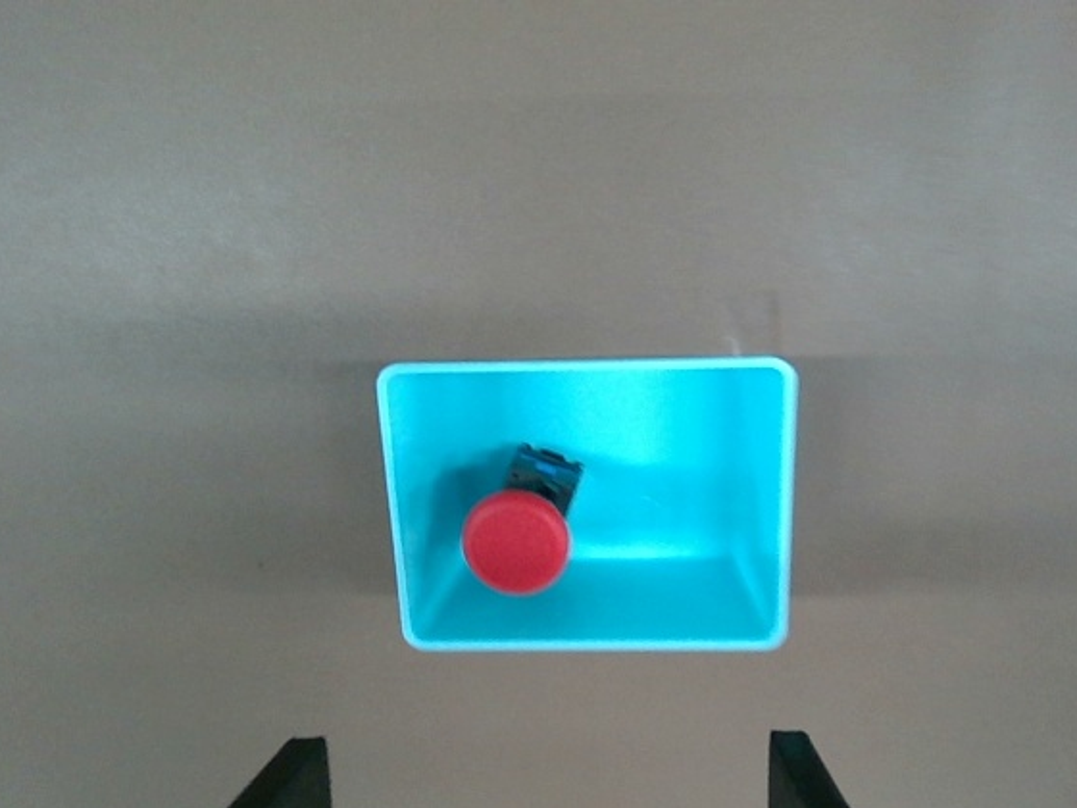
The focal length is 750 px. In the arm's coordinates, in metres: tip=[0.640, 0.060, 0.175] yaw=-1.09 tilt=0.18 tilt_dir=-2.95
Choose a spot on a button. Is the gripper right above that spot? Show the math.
Button: at (512, 541)
Spot straight below the gripper: (598, 503)
Error right in the picture ~ -0.025 m
Error up in the picture ~ 0.012 m (measured in the arm's xy plane; from this camera angle, the point appears below the landing spot)
Picture right, in the arm's axes = (cos(yaw), sin(yaw)) = (cos(-1.09), sin(-1.09)) = (0.462, -0.887)
Picture up, in the arm's axes = (-sin(yaw), cos(yaw)) = (0.887, 0.462)
Move = error right * picture right + error up * picture up = -0.025 * (0.462, -0.887) + 0.012 * (0.887, 0.462) = (-0.001, 0.028) m
Target = tip + move = (0.640, 0.060) + (-0.001, 0.028) = (0.639, 0.088) m
Length of the move = sqrt((-0.001)**2 + 0.028**2) = 0.028 m
Lined up (within 0.02 m)? 0.028 >= 0.02, so no
